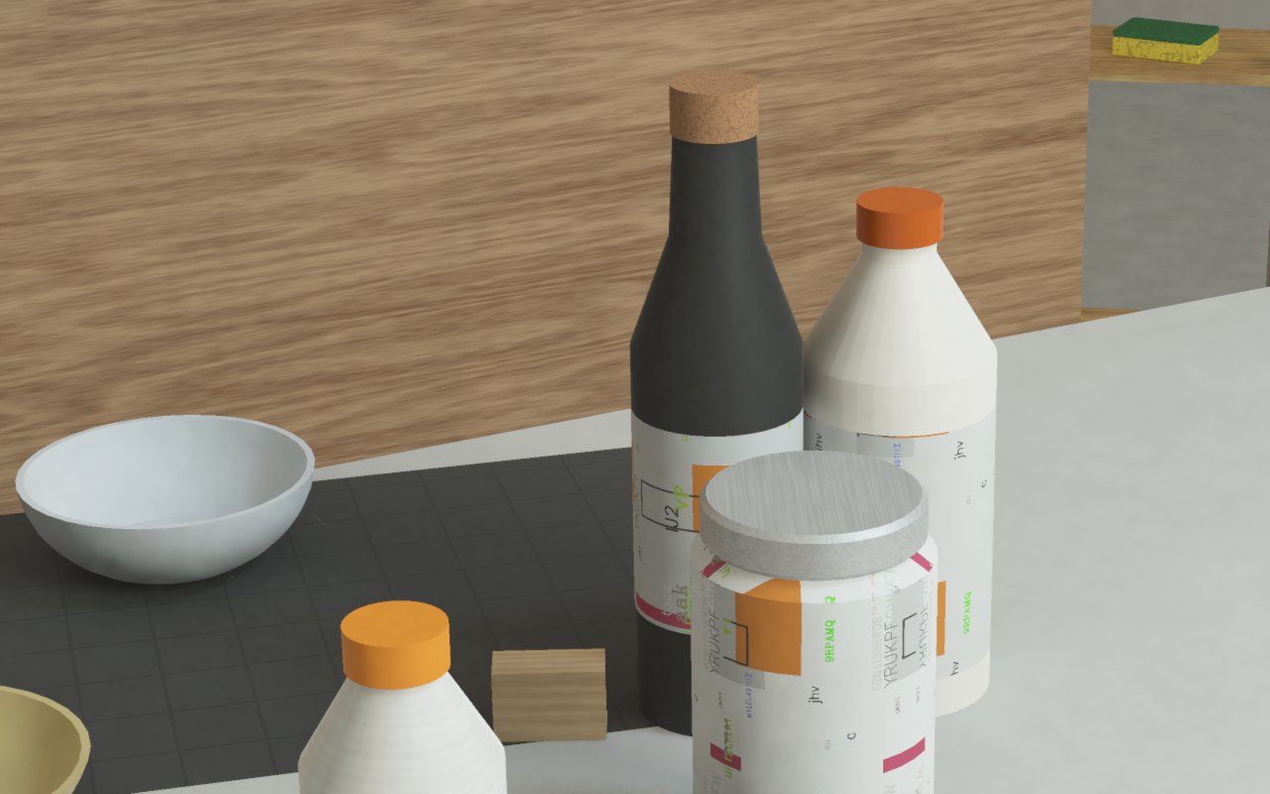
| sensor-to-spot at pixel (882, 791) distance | 95.6 centimetres |
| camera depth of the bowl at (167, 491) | 128.4 centimetres |
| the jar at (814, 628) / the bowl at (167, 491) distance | 43.3 centimetres |
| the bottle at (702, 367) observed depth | 104.5 centimetres |
